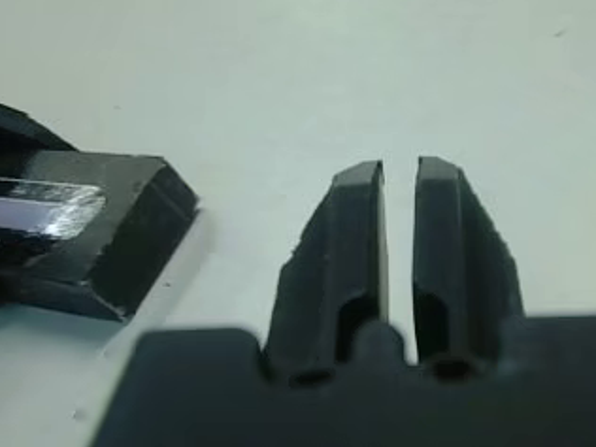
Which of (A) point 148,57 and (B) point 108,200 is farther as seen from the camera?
(A) point 148,57

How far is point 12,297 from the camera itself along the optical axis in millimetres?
227

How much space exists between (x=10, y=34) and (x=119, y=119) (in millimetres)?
171

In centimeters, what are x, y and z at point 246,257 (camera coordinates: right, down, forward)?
(-1.8, 1.2, 20.6)

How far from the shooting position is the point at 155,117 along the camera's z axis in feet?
0.930

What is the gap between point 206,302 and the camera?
20.0 centimetres

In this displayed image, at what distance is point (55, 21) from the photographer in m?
0.397

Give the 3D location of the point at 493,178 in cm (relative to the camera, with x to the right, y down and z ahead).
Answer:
(6.8, -1.6, 18.8)

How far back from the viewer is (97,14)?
38.4cm

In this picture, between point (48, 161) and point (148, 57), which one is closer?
point (48, 161)

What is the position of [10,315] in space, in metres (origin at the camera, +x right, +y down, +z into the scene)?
(-0.104, 0.034, 0.229)

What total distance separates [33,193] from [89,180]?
24 millimetres

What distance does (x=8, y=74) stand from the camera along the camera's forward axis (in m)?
0.367

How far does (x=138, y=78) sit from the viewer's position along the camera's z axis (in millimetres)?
313

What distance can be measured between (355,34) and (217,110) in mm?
76

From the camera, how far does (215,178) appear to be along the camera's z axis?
0.786 feet

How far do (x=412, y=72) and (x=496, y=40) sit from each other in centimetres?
4.1

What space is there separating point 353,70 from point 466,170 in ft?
0.285

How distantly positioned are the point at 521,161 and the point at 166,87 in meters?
0.188

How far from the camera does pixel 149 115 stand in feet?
0.939
